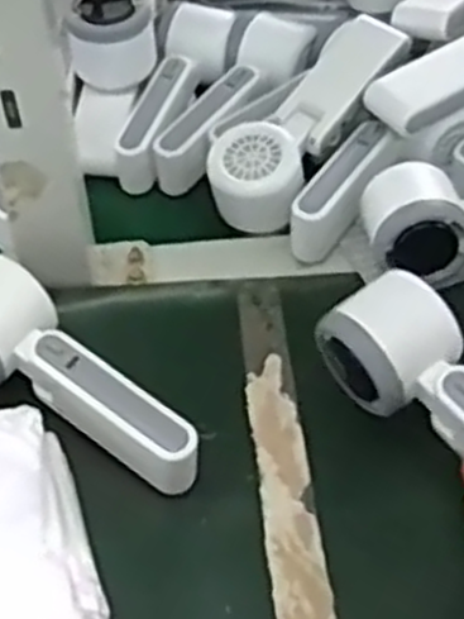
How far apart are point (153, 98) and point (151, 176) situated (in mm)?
56

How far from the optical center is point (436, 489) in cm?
50.6

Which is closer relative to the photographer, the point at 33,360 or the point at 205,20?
the point at 33,360

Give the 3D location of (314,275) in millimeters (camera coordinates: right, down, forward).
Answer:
(49, -21, 598)

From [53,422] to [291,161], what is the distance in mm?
213

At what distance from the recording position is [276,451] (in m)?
0.526

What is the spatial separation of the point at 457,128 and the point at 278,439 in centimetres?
24.3

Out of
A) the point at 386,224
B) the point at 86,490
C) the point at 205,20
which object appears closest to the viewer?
the point at 86,490

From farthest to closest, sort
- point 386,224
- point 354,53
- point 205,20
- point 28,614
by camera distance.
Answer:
point 205,20, point 354,53, point 386,224, point 28,614

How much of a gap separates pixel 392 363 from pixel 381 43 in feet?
0.807

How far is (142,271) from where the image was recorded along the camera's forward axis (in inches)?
23.79

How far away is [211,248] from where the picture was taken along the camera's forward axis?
2.035 feet

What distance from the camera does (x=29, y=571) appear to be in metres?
0.443

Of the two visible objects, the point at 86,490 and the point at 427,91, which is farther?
the point at 427,91

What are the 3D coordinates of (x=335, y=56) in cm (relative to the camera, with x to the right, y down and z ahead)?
(6.9, -16.7, 64.8)

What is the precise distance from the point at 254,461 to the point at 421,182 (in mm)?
188

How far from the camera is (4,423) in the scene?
0.492 meters

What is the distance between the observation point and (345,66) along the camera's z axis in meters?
0.639

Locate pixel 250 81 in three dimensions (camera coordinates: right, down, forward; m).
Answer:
(0.013, -0.155, 0.671)

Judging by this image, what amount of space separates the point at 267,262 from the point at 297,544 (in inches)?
7.16

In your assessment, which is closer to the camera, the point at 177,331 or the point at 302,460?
the point at 302,460

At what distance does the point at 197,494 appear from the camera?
0.511 metres

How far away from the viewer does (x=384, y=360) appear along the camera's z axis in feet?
1.616
